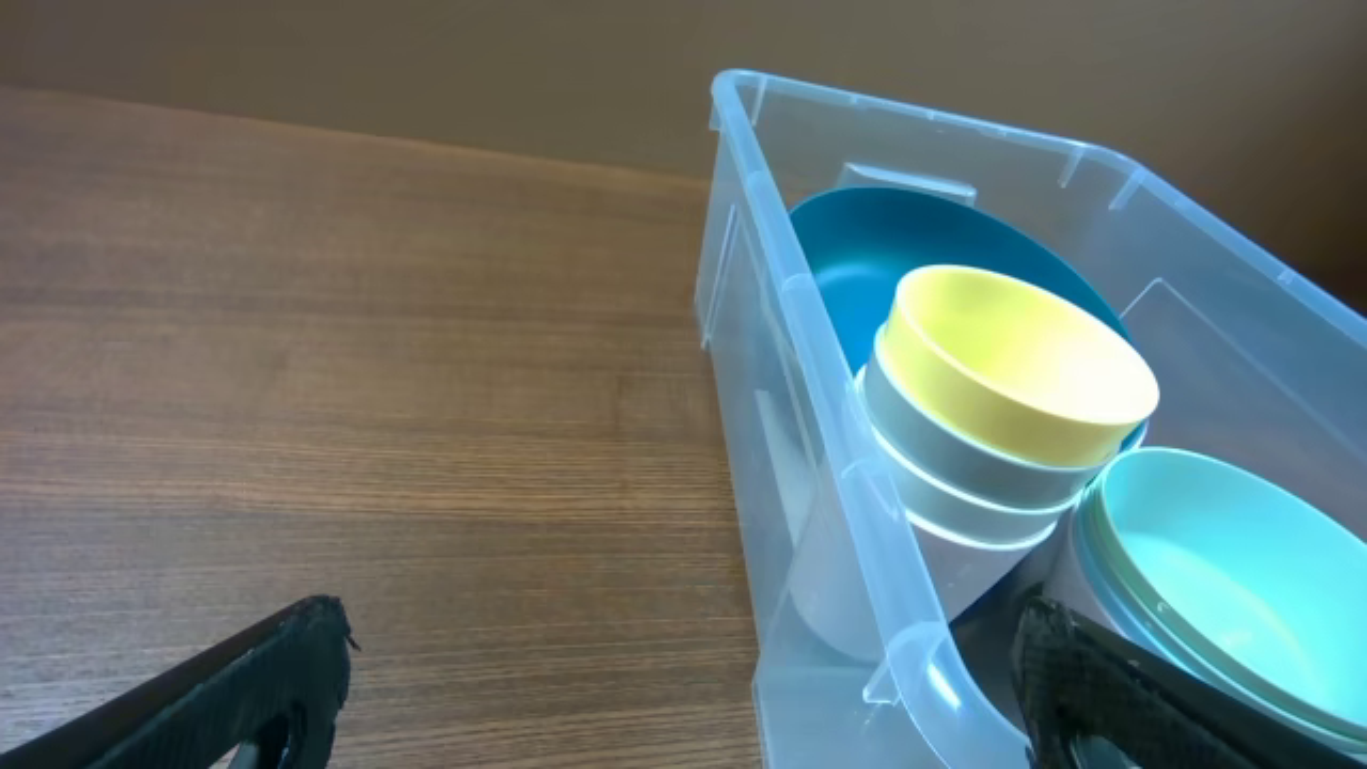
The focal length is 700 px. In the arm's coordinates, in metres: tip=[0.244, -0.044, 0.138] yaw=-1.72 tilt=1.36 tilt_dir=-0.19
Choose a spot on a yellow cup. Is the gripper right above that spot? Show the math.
Yellow cup: at (1013, 366)
Going straight down, the gripper lands: below the image
Gap right in the image: about 0.114 m
Gap up in the image: about 0.126 m
Image right, in the arm's axes = (cos(yaw), sin(yaw)) = (cos(-1.72), sin(-1.72)) = (-0.149, -0.989)
Image up, in the arm's axes = (-sin(yaw), cos(yaw)) = (0.989, -0.149)
Move = gap right * image right + gap up * image up = 0.114 * (-0.149, -0.989) + 0.126 * (0.989, -0.149) = (0.108, -0.132) m
Goal = tip + move = (0.244, -0.044) + (0.108, -0.132) = (0.352, -0.176) m
Length of the move = sqrt(0.108^2 + (-0.132)^2) = 0.171 m
Lined up (within 0.02 m)? 0.171 >= 0.02, so no
